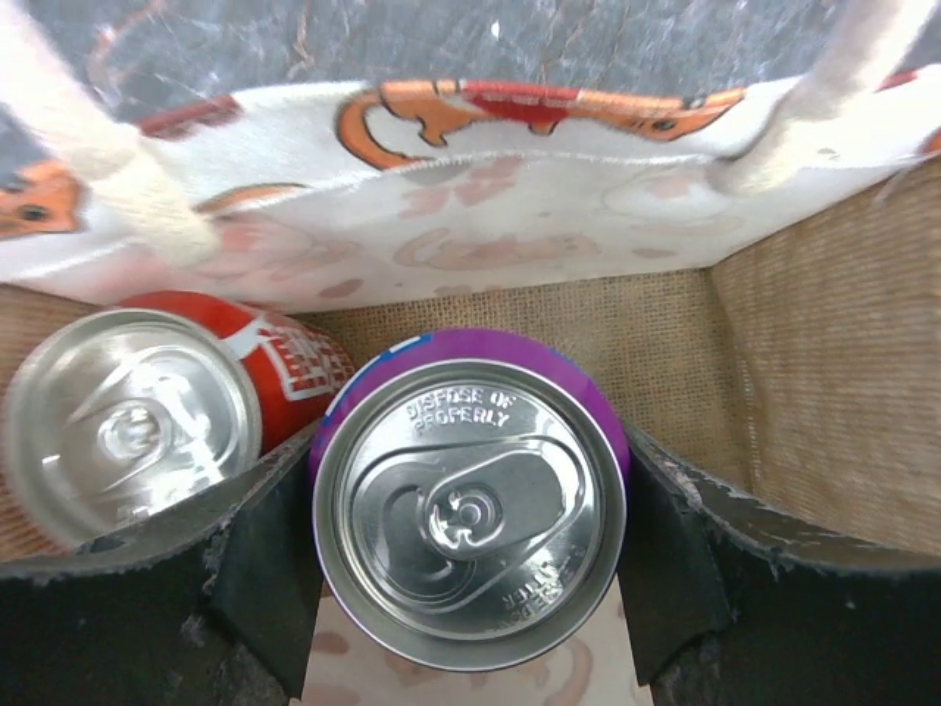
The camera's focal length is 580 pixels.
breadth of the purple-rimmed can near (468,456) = 2.1 in
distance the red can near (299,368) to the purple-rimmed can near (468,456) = 2.4 in
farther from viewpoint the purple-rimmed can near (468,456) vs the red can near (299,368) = the red can
